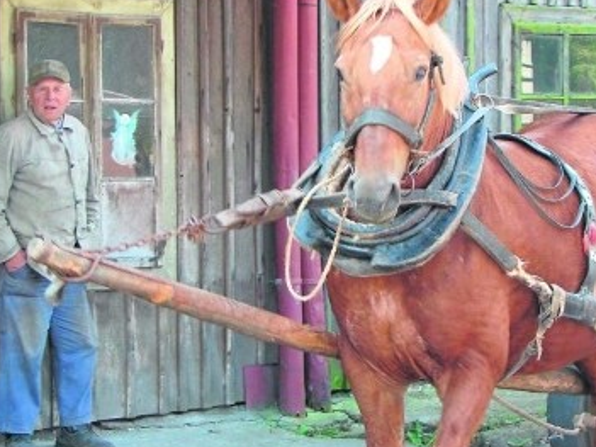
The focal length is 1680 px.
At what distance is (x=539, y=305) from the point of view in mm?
5654

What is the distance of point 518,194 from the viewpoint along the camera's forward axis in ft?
18.7

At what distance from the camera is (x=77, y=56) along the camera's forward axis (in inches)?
358

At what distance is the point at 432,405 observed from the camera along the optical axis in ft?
33.0

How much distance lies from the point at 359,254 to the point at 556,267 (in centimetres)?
94

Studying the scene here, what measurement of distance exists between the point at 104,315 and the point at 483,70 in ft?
12.0

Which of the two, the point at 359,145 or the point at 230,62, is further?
the point at 230,62

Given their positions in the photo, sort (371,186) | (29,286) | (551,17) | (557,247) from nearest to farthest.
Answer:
(371,186) < (557,247) < (29,286) < (551,17)

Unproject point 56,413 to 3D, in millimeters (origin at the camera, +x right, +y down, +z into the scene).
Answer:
(-1287, 1017, 9039)

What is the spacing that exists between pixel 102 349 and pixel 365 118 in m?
4.55

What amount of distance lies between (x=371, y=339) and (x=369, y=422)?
33 cm

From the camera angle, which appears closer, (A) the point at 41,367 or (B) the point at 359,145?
(B) the point at 359,145

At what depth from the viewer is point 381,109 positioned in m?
5.00

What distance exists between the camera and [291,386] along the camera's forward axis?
9.72m

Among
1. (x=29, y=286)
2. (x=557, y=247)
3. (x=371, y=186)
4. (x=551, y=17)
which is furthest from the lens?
(x=551, y=17)

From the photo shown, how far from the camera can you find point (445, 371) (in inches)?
212

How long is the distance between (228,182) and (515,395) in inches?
90.7

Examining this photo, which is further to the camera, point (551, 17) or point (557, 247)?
point (551, 17)

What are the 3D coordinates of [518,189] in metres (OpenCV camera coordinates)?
(0.76, -0.12, 5.73)

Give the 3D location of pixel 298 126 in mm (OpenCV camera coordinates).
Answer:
(0, -560, 9713)

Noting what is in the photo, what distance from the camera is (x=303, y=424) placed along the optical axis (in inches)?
378

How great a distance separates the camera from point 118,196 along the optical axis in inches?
367

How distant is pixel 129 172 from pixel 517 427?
2.65 metres
